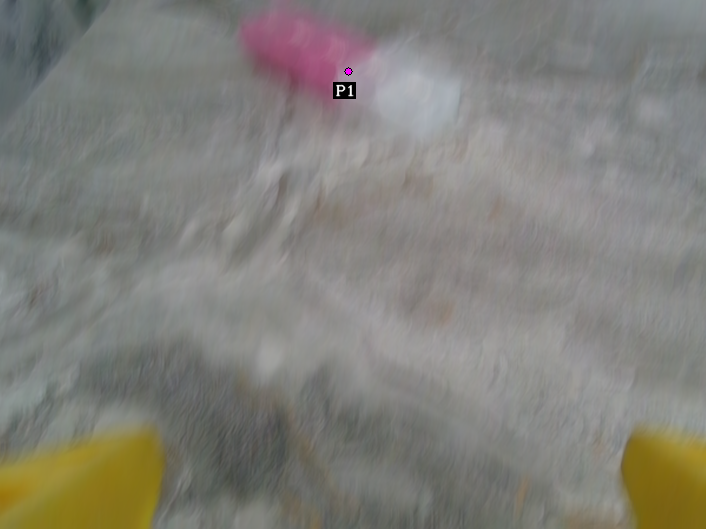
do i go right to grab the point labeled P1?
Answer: No
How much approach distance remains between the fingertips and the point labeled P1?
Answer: About 0.198 meters
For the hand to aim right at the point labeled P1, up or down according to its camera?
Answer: Up
